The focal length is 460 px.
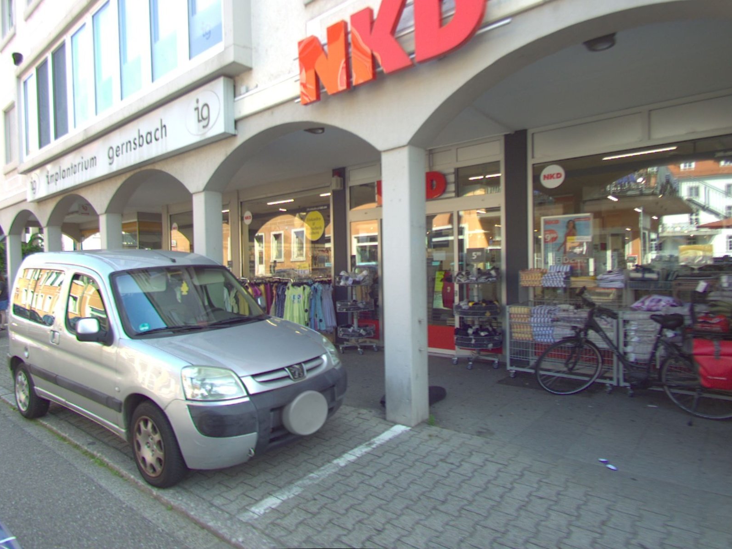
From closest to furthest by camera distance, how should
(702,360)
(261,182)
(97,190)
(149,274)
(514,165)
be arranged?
1. (149,274)
2. (702,360)
3. (514,165)
4. (97,190)
5. (261,182)

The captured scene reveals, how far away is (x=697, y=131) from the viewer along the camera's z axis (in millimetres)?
5341

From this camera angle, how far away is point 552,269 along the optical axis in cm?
620

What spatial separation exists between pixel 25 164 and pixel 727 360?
12739mm

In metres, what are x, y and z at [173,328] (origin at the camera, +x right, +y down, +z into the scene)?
(-2.12, 0.58, 4.88)

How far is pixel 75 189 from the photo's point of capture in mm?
8743

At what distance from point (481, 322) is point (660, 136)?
301cm

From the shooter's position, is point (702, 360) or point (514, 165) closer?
point (702, 360)

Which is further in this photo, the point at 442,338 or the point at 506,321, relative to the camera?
the point at 442,338

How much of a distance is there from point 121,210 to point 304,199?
3877 millimetres

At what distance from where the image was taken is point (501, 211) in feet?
22.5

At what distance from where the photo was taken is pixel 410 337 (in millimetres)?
7775

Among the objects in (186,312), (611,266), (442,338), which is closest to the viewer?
(186,312)

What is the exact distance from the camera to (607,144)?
5.91 metres

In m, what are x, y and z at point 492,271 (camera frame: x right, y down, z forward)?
(1.73, -0.05, 6.43)

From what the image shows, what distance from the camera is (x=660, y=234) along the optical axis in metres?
5.67

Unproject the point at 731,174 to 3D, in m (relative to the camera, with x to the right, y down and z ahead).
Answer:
(6.93, -1.84, 9.25)

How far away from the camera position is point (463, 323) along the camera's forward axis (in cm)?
1024

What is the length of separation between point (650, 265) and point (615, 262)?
70 centimetres

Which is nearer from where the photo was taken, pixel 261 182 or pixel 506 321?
pixel 506 321

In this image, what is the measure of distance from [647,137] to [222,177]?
5.26 meters

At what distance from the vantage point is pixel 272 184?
9699 millimetres

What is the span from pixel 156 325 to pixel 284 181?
5.40 meters
